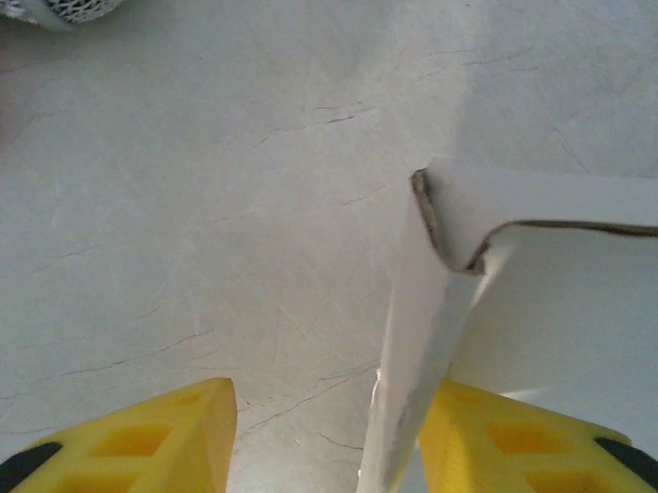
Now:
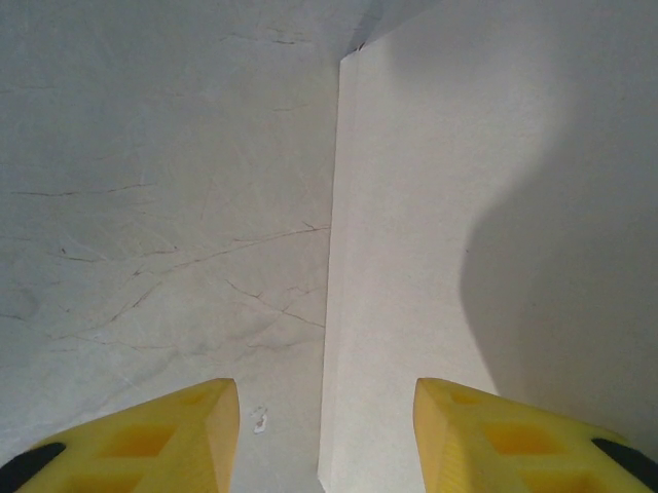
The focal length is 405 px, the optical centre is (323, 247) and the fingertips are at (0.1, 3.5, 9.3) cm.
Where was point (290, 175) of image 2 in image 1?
[380, 280]
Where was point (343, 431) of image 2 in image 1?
out of view
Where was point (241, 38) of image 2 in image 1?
[286, 131]
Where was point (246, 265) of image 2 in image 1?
[342, 409]
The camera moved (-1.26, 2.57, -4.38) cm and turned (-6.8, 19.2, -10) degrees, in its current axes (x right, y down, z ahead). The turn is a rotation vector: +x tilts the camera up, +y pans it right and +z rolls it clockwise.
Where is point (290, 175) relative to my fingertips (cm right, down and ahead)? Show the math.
Match in image 1: (380, 280)
Lens distortion: small
Without the rotation = (380, 280) rotated by (6.8, -19.2, 10) degrees = (241, 229)
Parallax in y = 229 - 175 = 54 px
Pixels from centre = 229 - 247 = -18 px
Depth = (focal length · move down - pixels from centre · move ahead) / parallax = (405 · 2.57 - (-18) · (-4.38)) / 54 = (1040.85 - 78.84) / 54 = 962.01 / 54 = 17.8 cm
Right of the camera = (x - centre x) · depth / focal length = (290 - 323) · 17.8 / 405 = -1.5 cm
Down from the camera = (y - centre y) · depth / focal length = (175 - 247) · 17.8 / 405 = -3.2 cm
From the fingertips = (right, down, depth) - fingertips = (-1.5, -3.2, 17.8) - (0.1, 3.5, 9.3) = (-1.6, -6.7, 8.5) cm
Between the fingers? no
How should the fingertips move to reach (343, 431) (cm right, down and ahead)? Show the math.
Match in image 1: out of view, so can't triangulate
Depth by eye ≈ 17.5 cm
Right of the camera = (x - centre x) · depth / focal length = (343 - 323) · 17.5 / 405 = 0.9 cm
Down from the camera = (y - centre y) · depth / focal length = (431 - 247) · 17.5 / 405 = 8.0 cm
From the fingertips = (right, down, depth) - fingertips = (0.9, 8.0, 17.5) - (0.1, 3.5, 9.3) = (0.8, 4.5, 8.2) cm
Between the fingers? no
